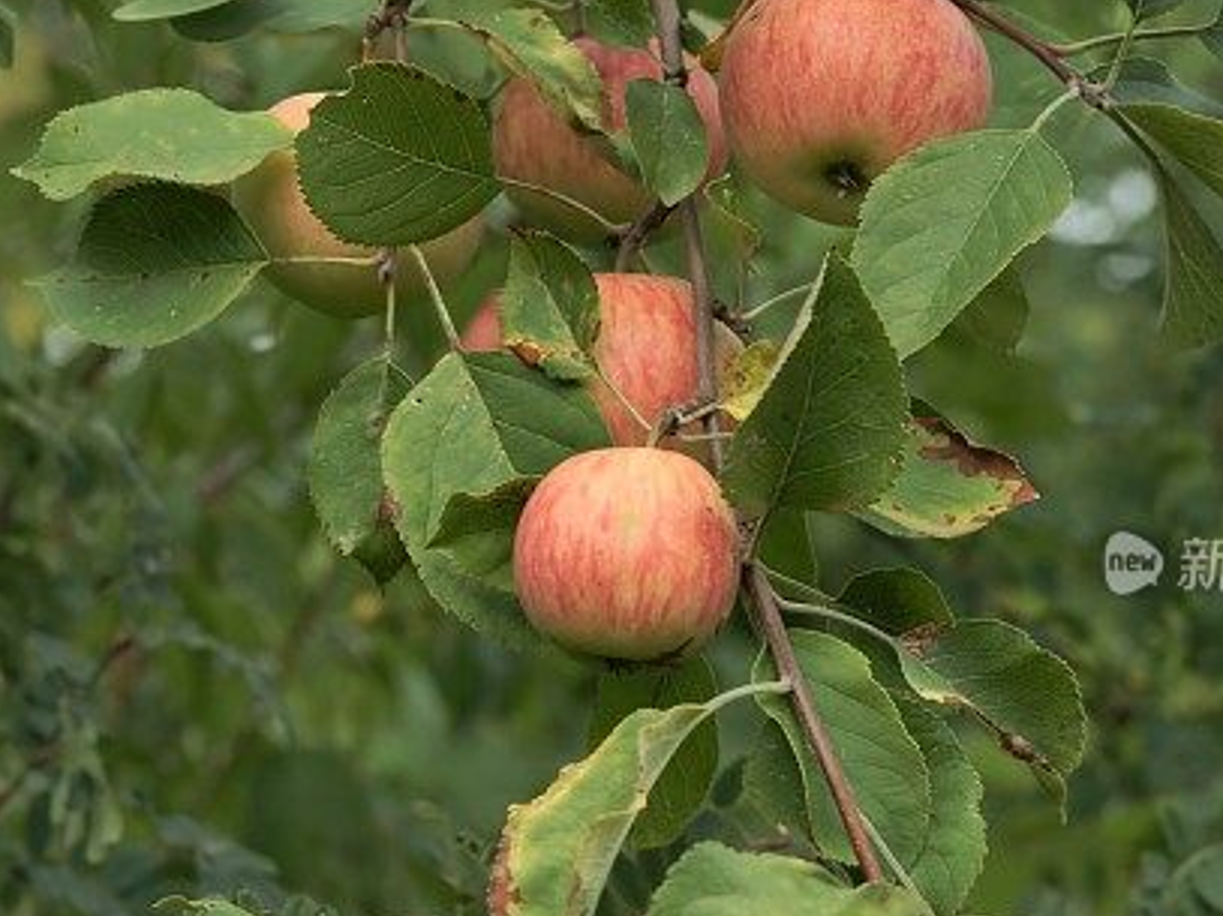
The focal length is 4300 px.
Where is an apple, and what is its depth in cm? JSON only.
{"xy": [635, 352], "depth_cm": 119.1}
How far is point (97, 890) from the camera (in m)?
1.537
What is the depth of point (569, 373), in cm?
117.4
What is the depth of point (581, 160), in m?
1.253
